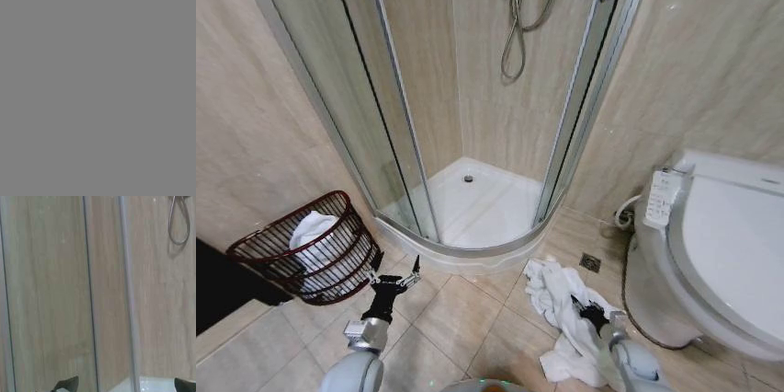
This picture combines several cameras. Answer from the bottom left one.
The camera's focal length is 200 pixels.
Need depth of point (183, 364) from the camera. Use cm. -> The range from the camera to point (183, 364) is 111.4 cm.
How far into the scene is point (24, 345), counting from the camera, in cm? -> The distance between the lens and point (24, 345) is 66.2 cm.
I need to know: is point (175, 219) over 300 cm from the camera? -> no
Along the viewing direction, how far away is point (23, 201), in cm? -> The depth of point (23, 201) is 67.2 cm.
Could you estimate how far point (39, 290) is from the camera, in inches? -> The range from the camera to point (39, 290) is 24.4 in.
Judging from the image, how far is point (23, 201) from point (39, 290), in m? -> The segment joining point (23, 201) and point (39, 290) has a length of 0.222 m.
